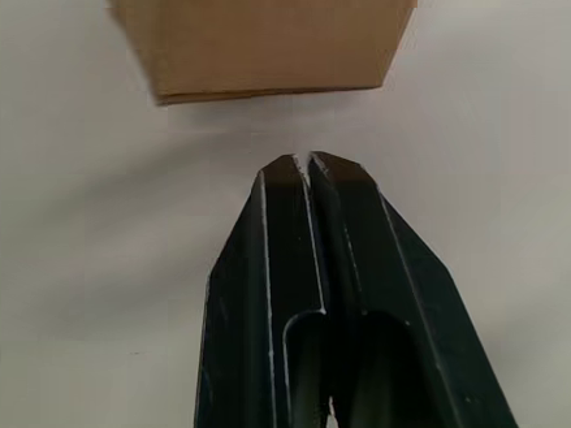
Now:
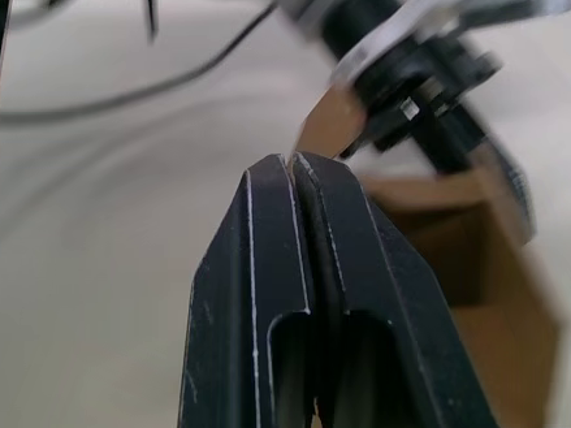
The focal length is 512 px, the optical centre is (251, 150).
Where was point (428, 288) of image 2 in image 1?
on the gripper
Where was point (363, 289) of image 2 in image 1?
on the gripper
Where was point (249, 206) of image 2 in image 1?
on the gripper
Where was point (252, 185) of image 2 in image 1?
on the gripper
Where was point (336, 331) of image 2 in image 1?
on the gripper
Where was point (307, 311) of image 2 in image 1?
on the gripper
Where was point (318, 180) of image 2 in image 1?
on the gripper
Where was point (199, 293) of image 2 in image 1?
on the gripper
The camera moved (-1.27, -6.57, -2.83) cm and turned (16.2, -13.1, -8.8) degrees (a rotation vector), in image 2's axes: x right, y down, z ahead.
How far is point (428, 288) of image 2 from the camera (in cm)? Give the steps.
Same point in image 1: it moves with the camera, so can't triangulate
Depth by eye ≈ 6.3 cm
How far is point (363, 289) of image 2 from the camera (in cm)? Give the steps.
Same point in image 1: it moves with the camera, so can't triangulate
Depth by eye ≈ 6.1 cm
